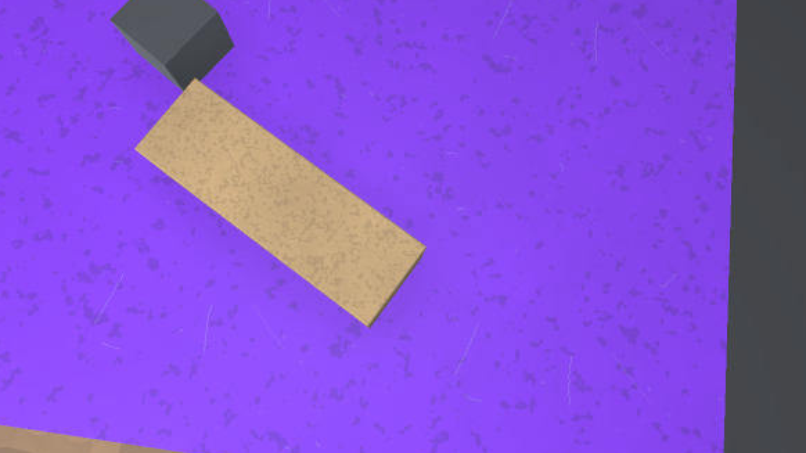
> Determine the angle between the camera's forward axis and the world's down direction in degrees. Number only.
10
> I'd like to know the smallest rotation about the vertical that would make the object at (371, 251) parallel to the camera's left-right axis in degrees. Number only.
36
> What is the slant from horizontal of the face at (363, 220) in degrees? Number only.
0
